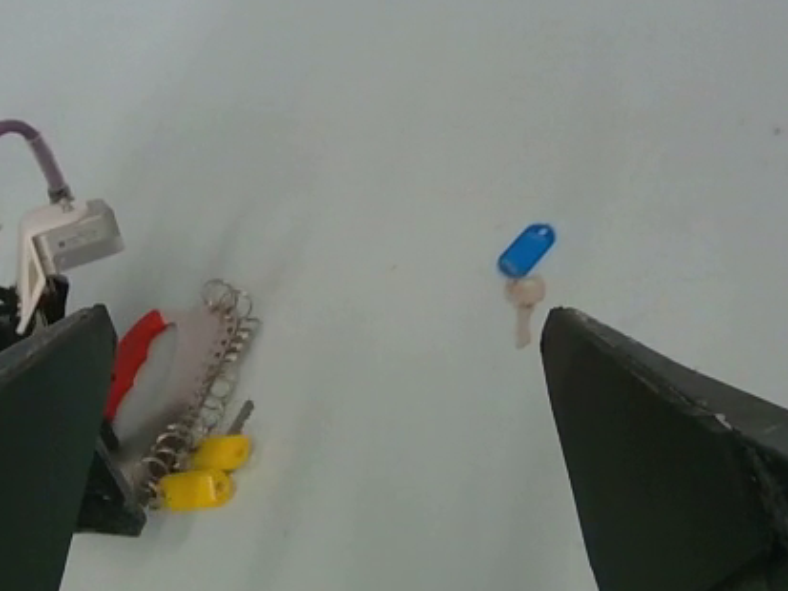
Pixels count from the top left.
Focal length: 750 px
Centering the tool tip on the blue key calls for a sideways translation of 125 mm to the right.
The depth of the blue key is 492 mm.
